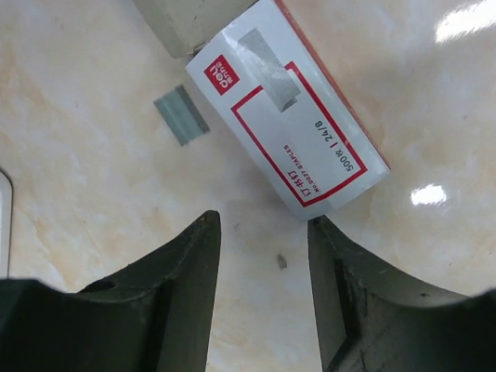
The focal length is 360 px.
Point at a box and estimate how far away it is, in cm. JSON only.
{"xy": [256, 72], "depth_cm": 11.4}
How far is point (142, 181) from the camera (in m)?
0.173
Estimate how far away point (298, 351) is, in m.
0.192
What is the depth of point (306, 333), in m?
0.184
